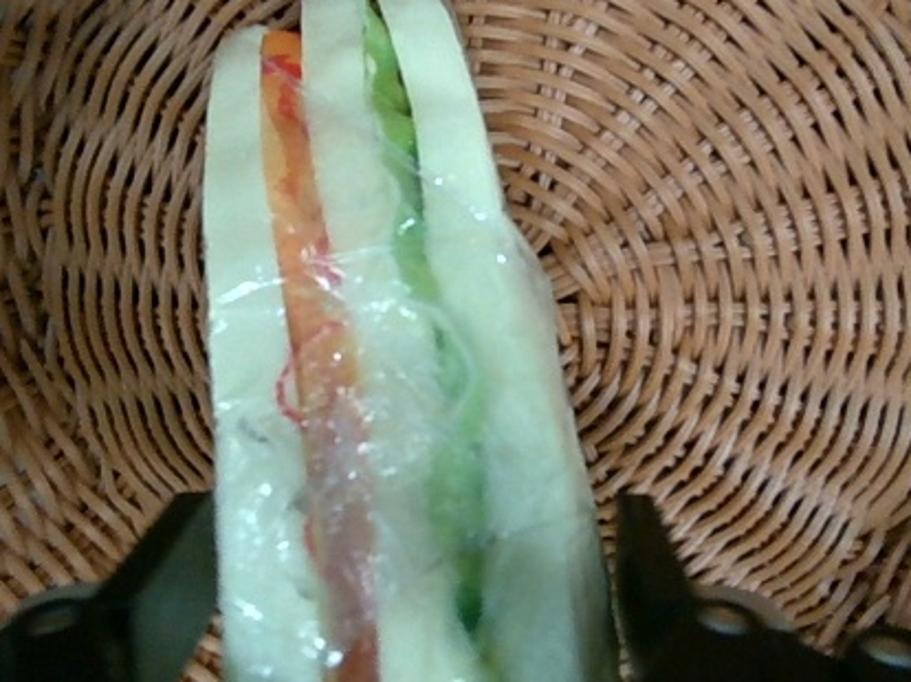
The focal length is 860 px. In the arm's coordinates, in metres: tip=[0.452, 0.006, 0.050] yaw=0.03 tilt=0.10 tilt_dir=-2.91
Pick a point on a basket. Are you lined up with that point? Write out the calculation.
Basket: pixel (766, 150)
Spot straight below the gripper: (446, 442)
Gap right in the picture ≈ 0.069 m
Gap up in the picture ≈ 0.068 m
Picture right, in the arm's axes = (cos(yaw), sin(yaw)) = (cos(0.03), sin(0.03)) = (1.000, 0.030)
Picture up, in the arm's axes = (-sin(yaw), cos(yaw)) = (-0.030, 1.000)
Move = gap right * picture right + gap up * picture up = 0.069 * (1.000, 0.030) + 0.068 * (-0.030, 1.000) = (0.067, 0.070) m
Goal = tip + move = (0.452, 0.006) + (0.067, 0.070) = (0.519, 0.076) m
Length of the move = sqrt(0.067^2 + 0.070^2) = 0.097 m
Lined up (within 0.02 m)? 0.097 >= 0.02, so no
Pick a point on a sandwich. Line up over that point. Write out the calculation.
Sandwich: pixel (379, 434)
Spot straight below the gripper: (446, 442)
Gap right in the picture ≈ 0.002 m
Gap up in the picture ≈ 0.035 m
Picture right, in the arm's axes = (cos(yaw), sin(yaw)) = (cos(0.03), sin(0.03)) = (1.000, 0.030)
Picture up, in the arm's axes = (-sin(yaw), cos(yaw)) = (-0.030, 1.000)
Move = gap right * picture right + gap up * picture up = 0.002 * (1.000, 0.030) + 0.035 * (-0.030, 1.000) = (0.001, 0.035) m
Goal = tip + move = (0.452, 0.006) + (0.001, 0.035) = (0.453, 0.041) m
Length of the move = sqrt(0.001^2 + 0.035^2) = 0.035 m
Already lined up (within 0.02 m)? 0.035 >= 0.02, so no
